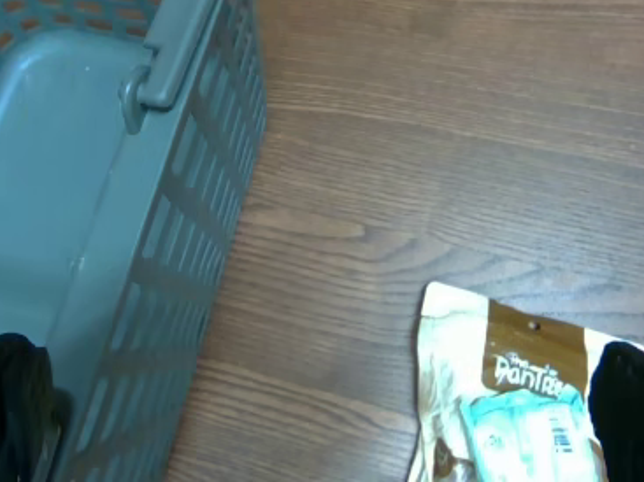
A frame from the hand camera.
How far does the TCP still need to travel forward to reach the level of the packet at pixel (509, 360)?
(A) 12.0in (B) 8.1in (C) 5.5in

B

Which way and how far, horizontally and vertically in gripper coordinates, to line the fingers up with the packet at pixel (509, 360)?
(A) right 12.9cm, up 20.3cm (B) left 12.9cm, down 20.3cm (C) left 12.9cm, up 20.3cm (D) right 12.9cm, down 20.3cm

D

